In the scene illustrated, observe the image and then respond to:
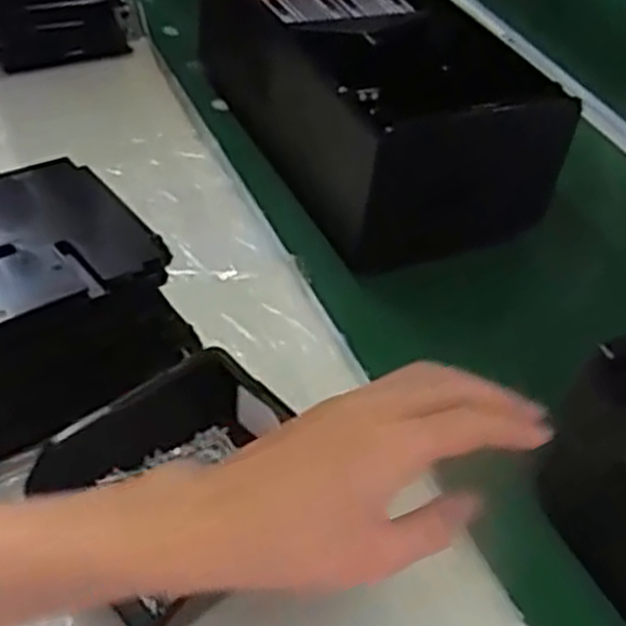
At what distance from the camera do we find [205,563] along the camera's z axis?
32.7cm

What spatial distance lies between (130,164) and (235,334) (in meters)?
0.22

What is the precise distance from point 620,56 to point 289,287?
95.8 cm

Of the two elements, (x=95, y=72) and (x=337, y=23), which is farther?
(x=95, y=72)

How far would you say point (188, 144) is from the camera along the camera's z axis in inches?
30.15

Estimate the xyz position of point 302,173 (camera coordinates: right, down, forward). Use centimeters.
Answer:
(-0.8, -11.7, 69.8)

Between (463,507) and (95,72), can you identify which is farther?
(95,72)

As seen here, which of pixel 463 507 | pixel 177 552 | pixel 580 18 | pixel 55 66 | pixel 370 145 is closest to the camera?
pixel 177 552

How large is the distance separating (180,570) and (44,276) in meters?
0.23

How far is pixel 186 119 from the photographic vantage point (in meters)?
0.81

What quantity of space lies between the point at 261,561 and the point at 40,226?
28.9 cm

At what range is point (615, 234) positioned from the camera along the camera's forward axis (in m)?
1.07

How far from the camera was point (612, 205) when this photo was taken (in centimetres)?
104.9

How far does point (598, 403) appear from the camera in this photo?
1.494 ft

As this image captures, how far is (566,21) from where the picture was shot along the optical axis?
1.34 m

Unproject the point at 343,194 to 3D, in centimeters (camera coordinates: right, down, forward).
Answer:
(2.4, -9.2, 64.8)

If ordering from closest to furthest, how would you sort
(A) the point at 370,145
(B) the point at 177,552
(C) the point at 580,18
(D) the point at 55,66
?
(B) the point at 177,552
(A) the point at 370,145
(D) the point at 55,66
(C) the point at 580,18

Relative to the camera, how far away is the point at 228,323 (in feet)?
2.02

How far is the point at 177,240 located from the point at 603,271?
0.65 metres

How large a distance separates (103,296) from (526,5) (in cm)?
108.9

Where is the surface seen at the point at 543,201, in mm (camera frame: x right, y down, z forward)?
(197, -95, 705)

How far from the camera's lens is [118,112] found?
79.3 cm

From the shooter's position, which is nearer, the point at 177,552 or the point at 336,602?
the point at 177,552
